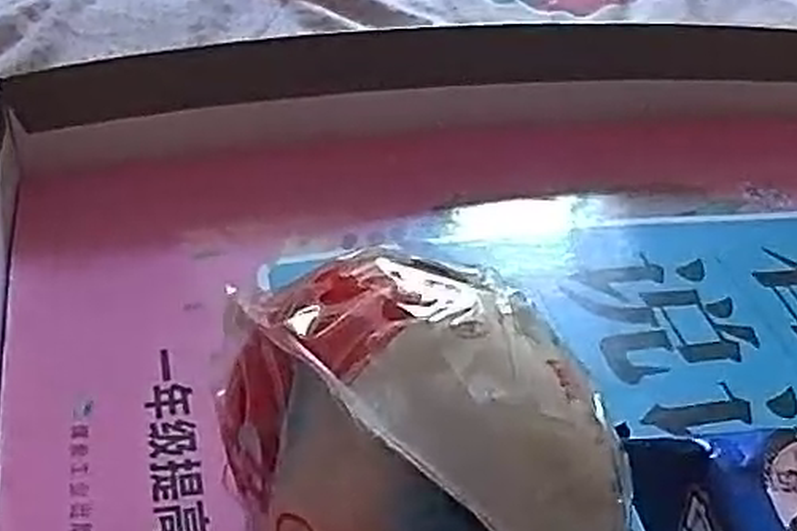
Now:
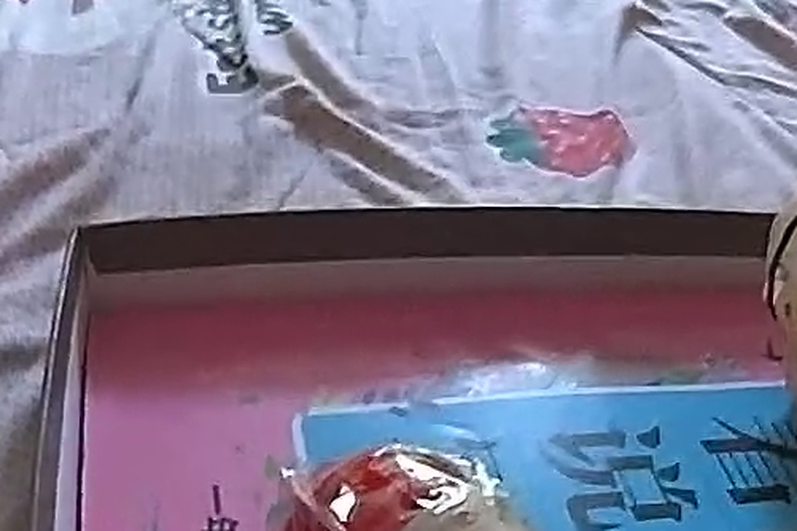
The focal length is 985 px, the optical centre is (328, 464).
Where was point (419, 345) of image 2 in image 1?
[406, 186]
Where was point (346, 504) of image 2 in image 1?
[309, 317]
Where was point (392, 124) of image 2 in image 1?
out of view
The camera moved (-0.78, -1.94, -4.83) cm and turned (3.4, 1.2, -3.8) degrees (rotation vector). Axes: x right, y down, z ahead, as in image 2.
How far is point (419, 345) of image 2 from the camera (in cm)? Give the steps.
Match in image 1: (406, 186)
Lens distortion: too large to triangulate
Estimated depth: about 29.1 cm
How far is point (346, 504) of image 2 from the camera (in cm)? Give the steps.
Match in image 1: (309, 317)
Lens distortion: small
Without the rotation = (309, 317) rotated by (-3.4, -1.2, 3.8) degrees = (296, 375)
Disparity in y = 375 - 504 = -129 px
Pixels from centre = 375 - 464 = -89 px
Depth = (focal length * move down - pixels from centre * move ahead) / disparity = (985 * (-1.94) - (-89) * (-4.83)) / (-129) = (-1910.9 - 429.87) / (-129) = -2340.77 / (-129) = 18.1 cm
